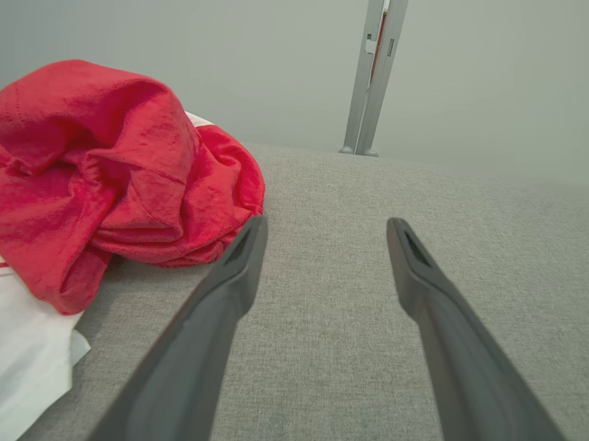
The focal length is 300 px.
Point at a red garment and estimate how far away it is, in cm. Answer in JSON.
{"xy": [100, 179], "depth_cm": 18.3}
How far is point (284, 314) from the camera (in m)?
0.209
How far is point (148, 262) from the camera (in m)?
0.203
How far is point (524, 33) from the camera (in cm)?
63.3
